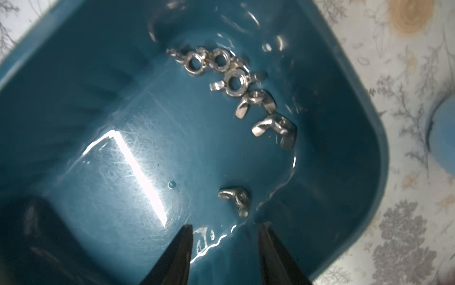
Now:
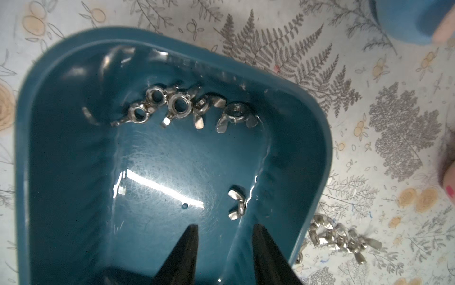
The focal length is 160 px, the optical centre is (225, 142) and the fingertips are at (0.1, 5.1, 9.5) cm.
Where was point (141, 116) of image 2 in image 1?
[193, 67]
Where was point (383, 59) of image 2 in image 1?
[416, 174]
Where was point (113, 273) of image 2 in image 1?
[43, 209]
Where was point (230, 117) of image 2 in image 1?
[277, 124]
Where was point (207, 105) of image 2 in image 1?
[261, 99]
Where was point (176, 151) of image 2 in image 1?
[201, 123]
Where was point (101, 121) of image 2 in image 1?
[161, 42]
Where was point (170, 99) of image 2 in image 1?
[230, 71]
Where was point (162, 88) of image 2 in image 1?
[229, 55]
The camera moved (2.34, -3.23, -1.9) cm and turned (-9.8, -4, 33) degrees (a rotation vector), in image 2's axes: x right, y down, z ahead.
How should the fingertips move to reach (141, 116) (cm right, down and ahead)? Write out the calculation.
Same point in image 1: (193, 67)
Lens distortion: small
Corrected for the turn = (193, 67) rotated by (9.8, 4, -33) degrees = (156, 64)
Shift in y = 64 - 116 = -52 px
Pixels from centre = 64 - 142 = -78 px
Depth = (focal length * move down - pixels from centre * move ahead) / shift = (160 * (-3.23) - (-78) * (-1.9)) / (-52) = (-516.8 - 148.2) / (-52) = -665 / (-52) = 12.8 cm
Right of the camera = (x - centre x) * depth / focal length = (141 - 225) * 12.8 / 160 = -6.7 cm
Down from the camera = (y - centre y) * depth / focal length = (116 - 142) * 12.8 / 160 = -2.1 cm
Offset = (right, down, depth) - fingertips = (-6.7, -2.1, 12.8) - (0.1, 5.1, 9.5) = (-6.8, -7.2, 3.3) cm
Between the fingers? no
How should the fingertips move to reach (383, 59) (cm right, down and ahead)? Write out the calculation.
Same point in image 1: (416, 174)
Lens distortion: small
Corrected for the turn = (416, 174) rotated by (9.8, 4, -33) degrees = (431, 22)
Shift in x = 431 - 383 = 48 px
Pixels from centre = 431 - 225 = 206 px
Depth = (focal length * move right - pixels from centre * move ahead) / shift = (160 * 2.34 - 206 * (-1.9)) / 48 = (374.4 - (-391.4)) / 48 = 765.8 / 48 = 16.0 cm
Right of the camera ≈ 15.9 cm
Down from the camera ≈ -7.7 cm
Offset = (right, down, depth) - fingertips = (15.9, -7.7, 16.0) - (0.1, 5.1, 9.5) = (15.8, -12.8, 6.5) cm
Between the fingers? no
